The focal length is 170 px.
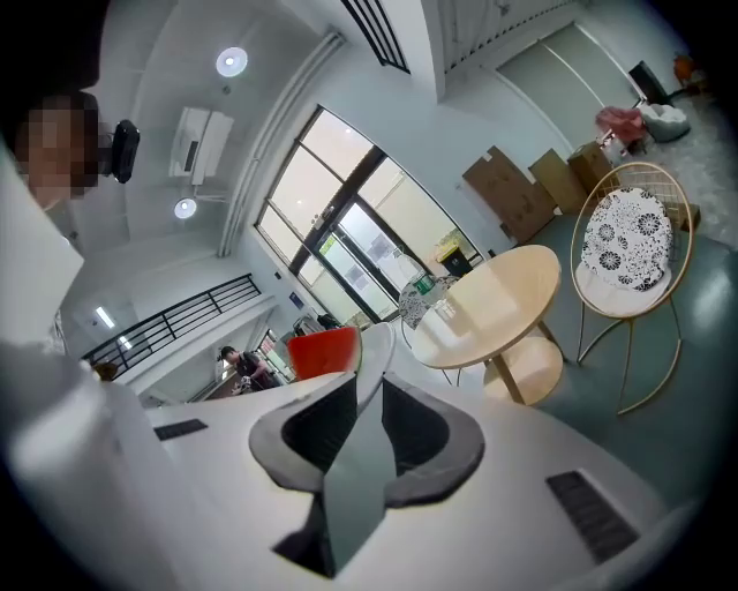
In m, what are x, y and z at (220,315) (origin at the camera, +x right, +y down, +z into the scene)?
(-3.349, 0.605, 3.236)

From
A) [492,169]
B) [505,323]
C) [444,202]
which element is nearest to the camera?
[505,323]

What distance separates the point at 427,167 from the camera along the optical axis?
217.9 cm

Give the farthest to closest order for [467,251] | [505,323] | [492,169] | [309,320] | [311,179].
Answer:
[309,320]
[311,179]
[467,251]
[492,169]
[505,323]

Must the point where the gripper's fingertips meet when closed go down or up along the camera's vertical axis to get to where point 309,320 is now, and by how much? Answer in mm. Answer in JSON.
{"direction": "down", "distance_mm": 670}

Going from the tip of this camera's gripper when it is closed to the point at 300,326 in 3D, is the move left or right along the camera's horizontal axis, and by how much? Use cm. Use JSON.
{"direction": "left", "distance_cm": 155.8}

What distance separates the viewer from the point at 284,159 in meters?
3.194

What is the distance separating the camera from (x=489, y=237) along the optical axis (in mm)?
2195

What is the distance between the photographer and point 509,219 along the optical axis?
6.014 feet

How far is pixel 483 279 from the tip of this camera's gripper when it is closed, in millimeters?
665

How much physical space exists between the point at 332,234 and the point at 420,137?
2.371m

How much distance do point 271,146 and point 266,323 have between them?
4.926 metres

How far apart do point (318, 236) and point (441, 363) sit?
3647mm

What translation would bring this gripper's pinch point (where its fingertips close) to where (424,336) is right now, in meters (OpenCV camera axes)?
(0.213, 0.121, 0.506)

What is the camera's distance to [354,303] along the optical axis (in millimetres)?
3949

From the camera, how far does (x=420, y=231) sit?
9.534ft

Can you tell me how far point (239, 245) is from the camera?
4.324m

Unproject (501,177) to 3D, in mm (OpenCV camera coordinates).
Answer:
(1680, -1421, 1675)

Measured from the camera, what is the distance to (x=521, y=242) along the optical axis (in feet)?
6.094

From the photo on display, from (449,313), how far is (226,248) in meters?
5.824

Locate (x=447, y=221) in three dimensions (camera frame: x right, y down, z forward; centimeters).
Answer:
(131.8, -113.2, 265.7)

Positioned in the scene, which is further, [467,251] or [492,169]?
[467,251]

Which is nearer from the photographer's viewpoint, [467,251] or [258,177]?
[467,251]

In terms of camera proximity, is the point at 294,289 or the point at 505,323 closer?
the point at 505,323

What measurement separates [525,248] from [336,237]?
3.371m

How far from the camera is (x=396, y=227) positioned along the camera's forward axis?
3.041 m

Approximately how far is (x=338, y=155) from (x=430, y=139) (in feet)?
5.781
